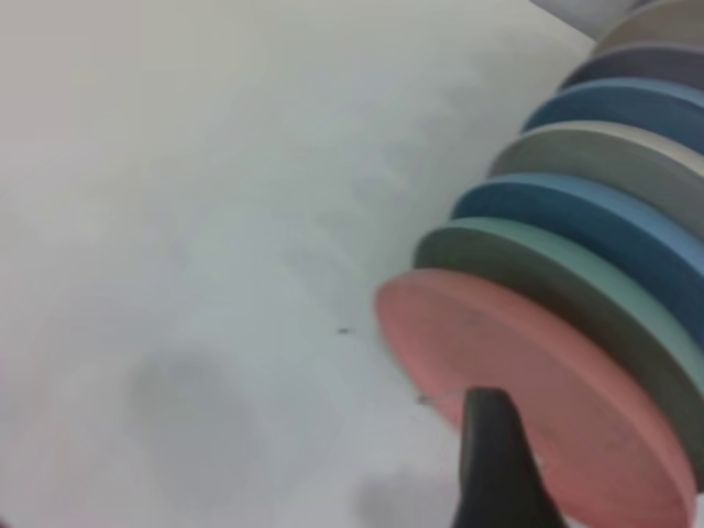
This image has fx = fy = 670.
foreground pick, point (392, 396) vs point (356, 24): point (392, 396)
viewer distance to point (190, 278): 19.7 inches
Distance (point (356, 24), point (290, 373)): 11.9 inches
